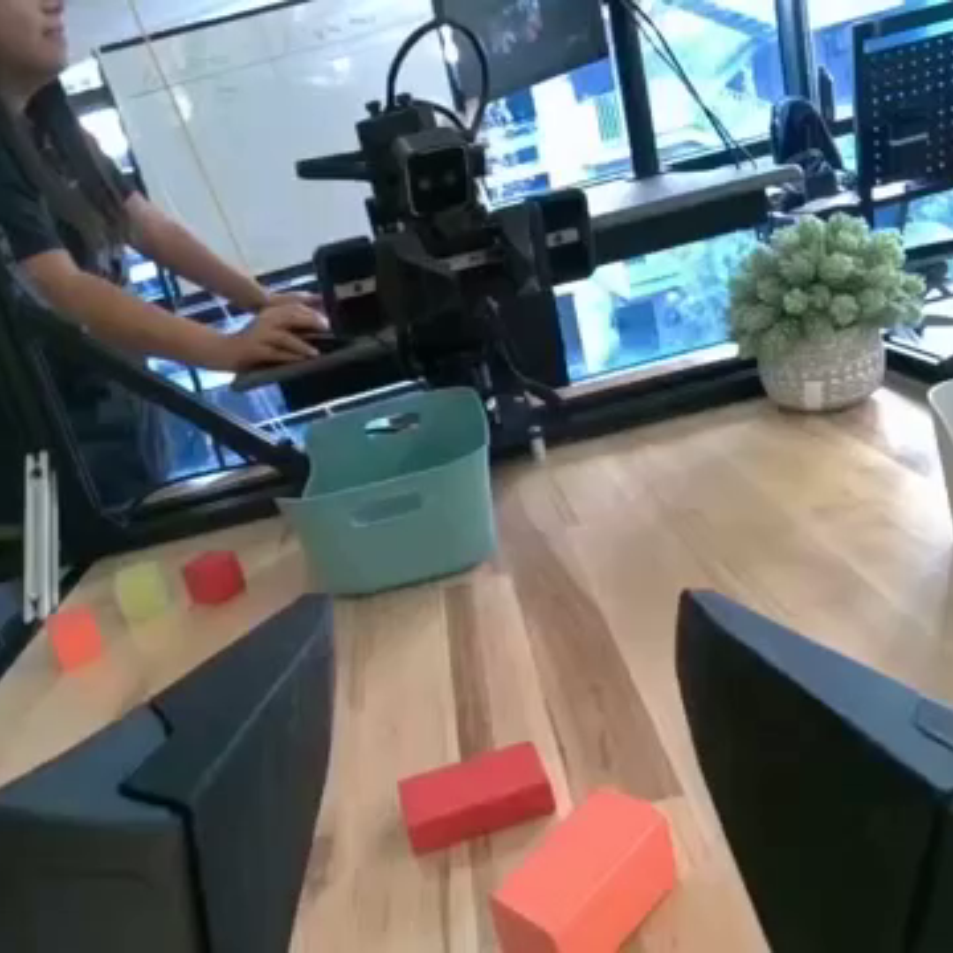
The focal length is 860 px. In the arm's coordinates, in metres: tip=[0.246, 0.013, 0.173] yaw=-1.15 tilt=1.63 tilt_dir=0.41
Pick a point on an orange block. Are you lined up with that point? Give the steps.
Orange block: pixel (581, 866)
Spot straight below the gripper: below the image
Gap right in the image ≈ 0.000 m
Gap up in the image ≈ 0.129 m
Image right, in the arm's axes = (cos(yaw), sin(yaw)) = (cos(-1.15), sin(-1.15)) = (0.408, -0.913)
Image up, in the arm's axes = (-sin(yaw), cos(yaw)) = (0.913, 0.408)
Move = gap right × image right + gap up × image up = 0.000 × (0.408, -0.913) + 0.129 × (0.913, 0.408) = (0.118, 0.053) m
Target = tip + move = (0.246, 0.013) + (0.118, 0.053) = (0.364, 0.066) m
Length of the move = √(0.118² + 0.053²) = 0.129 m
Lined up (within 0.02 m)? 0.129 ≥ 0.02, so no
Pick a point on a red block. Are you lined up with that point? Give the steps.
Red block: pixel (475, 790)
Spot straight below the gripper: below the image
Gap right in the image ≈ -0.035 m
Gap up in the image ≈ 0.193 m
Image right, in the arm's axes = (cos(yaw), sin(yaw)) = (cos(-1.15), sin(-1.15)) = (0.408, -0.913)
Image up, in the arm's axes = (-sin(yaw), cos(yaw)) = (0.913, 0.408)
Move = gap right × image right + gap up × image up = -0.035 × (0.408, -0.913) + 0.193 × (0.913, 0.408) = (0.162, 0.111) m
Target = tip + move = (0.246, 0.013) + (0.162, 0.111) = (0.408, 0.124) m
Length of the move = √(0.162² + 0.111²) = 0.196 m
Lined up (within 0.02 m)? 0.196 ≥ 0.02, so no
